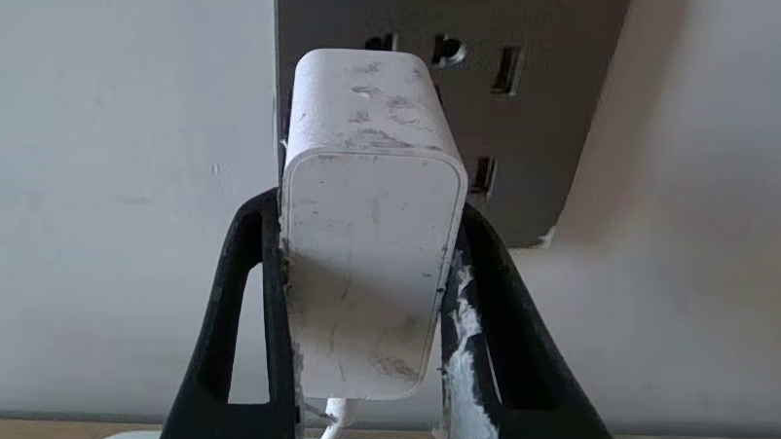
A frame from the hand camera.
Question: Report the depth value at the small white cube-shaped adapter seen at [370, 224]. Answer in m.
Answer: around 0.110 m

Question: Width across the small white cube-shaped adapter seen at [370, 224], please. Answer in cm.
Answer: around 3.1 cm

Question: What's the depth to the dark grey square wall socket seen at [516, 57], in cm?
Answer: around 17.7 cm

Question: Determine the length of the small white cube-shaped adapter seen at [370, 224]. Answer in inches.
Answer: around 2.9 in

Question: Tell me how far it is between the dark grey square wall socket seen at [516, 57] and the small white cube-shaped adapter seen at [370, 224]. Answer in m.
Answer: around 0.096 m

